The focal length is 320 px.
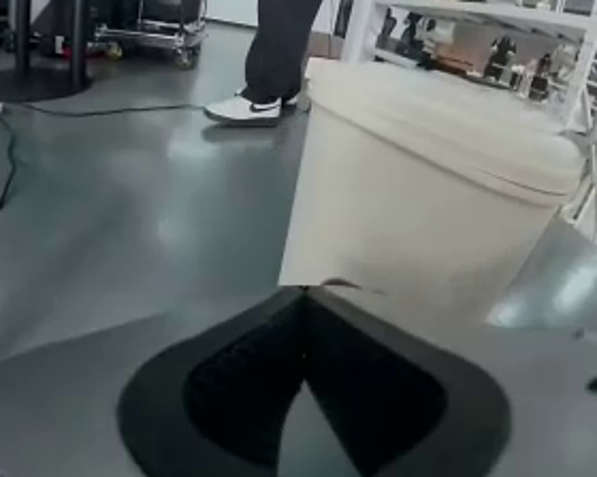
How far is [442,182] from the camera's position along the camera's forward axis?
0.235 metres

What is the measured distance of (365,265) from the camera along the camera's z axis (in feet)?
1.081

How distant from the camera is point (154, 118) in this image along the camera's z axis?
1.069 metres

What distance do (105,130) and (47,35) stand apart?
1.237 metres

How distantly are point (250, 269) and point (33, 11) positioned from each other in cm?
202.7

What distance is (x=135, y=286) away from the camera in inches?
20.82

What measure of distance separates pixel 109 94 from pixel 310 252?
1269 mm

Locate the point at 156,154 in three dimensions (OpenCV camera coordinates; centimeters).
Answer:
(-41.8, -22.8, 87.8)

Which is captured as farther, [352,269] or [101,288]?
[101,288]

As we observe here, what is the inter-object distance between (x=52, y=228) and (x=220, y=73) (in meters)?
1.591

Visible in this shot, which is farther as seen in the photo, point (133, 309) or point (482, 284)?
point (133, 309)

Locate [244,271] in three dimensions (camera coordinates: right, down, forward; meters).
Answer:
(-0.101, 0.063, 0.621)

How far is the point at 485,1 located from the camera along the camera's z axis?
4.185ft

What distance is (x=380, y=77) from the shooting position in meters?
0.275

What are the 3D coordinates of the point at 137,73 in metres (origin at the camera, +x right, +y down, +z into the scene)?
(-0.889, -0.838, 1.462)

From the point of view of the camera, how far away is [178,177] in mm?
810

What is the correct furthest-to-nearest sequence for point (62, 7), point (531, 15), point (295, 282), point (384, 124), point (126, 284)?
point (62, 7) → point (531, 15) → point (126, 284) → point (295, 282) → point (384, 124)

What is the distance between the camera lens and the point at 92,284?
0.506m

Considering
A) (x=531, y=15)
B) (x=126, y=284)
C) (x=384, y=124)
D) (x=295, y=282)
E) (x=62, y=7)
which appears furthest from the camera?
(x=62, y=7)

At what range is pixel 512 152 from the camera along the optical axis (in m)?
0.195

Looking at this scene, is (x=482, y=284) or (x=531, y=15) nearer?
(x=482, y=284)

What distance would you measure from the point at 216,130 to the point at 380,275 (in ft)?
3.132

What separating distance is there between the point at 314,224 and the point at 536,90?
185.9 cm
